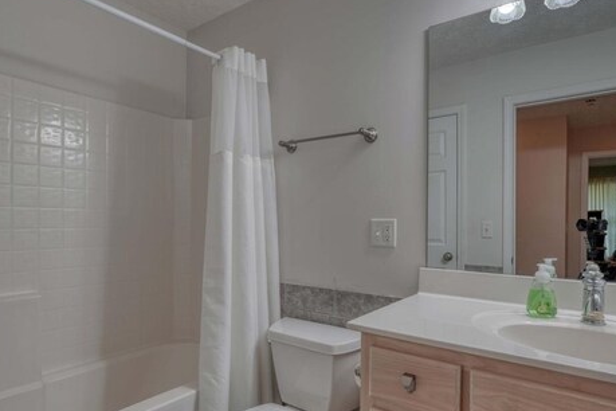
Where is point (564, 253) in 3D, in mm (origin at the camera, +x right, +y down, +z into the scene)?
(835, 156, 1155)

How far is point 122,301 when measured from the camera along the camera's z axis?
209 cm

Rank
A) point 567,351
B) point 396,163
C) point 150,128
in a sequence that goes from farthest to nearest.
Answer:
point 150,128 > point 396,163 > point 567,351

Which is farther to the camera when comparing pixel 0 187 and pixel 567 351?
pixel 0 187

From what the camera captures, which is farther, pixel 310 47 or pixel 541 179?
pixel 310 47

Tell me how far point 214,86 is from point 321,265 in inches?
37.1

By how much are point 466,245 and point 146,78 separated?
1.99m

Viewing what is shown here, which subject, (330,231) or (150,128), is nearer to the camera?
(330,231)

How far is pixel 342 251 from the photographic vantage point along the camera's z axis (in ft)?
5.41

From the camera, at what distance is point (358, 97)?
5.32 ft

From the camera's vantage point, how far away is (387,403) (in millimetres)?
939

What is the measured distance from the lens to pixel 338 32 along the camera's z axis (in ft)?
5.59

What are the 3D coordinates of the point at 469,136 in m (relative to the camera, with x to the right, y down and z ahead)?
(0.60, -0.25, 1.36)

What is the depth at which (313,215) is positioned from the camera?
69.2 inches

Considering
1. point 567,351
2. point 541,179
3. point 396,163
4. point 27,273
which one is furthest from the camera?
point 27,273

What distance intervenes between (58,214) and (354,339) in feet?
5.02

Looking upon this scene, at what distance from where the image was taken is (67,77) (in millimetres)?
1957

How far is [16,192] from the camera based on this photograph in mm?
1750

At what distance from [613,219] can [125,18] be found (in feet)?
6.06

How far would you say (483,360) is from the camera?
31.3 inches

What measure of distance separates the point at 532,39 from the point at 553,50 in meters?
0.08

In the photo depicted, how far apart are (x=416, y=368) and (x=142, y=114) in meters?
2.03

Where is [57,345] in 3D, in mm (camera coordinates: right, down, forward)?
(-1180, 670, 1817)
